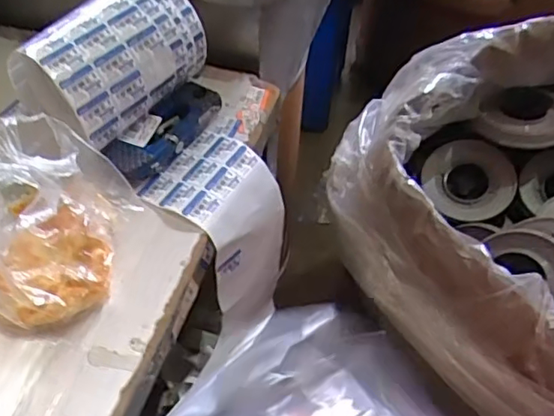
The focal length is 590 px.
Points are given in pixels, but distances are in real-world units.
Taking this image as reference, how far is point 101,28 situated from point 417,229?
0.382 metres

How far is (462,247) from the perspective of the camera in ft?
2.013

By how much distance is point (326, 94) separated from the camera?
1.693 meters

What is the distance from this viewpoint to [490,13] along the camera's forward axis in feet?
4.659

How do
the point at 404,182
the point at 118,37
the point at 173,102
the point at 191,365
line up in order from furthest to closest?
1. the point at 191,365
2. the point at 404,182
3. the point at 173,102
4. the point at 118,37

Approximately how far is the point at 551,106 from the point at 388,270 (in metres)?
0.437

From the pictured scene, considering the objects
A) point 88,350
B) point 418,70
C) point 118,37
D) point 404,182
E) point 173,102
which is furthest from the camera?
point 418,70

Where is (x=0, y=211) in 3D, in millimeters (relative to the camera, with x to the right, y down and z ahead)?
(-235, 3, 472)

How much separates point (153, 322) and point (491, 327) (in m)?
0.353

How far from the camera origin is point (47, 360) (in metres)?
0.401

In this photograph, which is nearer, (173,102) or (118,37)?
(118,37)

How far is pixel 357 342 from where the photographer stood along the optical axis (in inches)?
12.48

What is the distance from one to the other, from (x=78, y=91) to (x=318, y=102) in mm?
1273

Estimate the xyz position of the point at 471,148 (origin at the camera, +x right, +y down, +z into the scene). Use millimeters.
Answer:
(299, -93, 975)

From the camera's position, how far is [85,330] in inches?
16.47

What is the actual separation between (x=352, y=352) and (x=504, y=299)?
1.082ft

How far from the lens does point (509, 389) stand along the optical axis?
23.93 inches

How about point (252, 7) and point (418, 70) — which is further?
point (418, 70)

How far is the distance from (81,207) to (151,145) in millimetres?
118

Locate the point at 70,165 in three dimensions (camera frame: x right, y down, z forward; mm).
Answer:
(-150, -31, 411)

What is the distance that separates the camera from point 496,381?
24.15 inches

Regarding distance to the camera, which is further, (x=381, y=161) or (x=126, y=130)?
(x=381, y=161)

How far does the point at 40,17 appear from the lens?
0.654 m
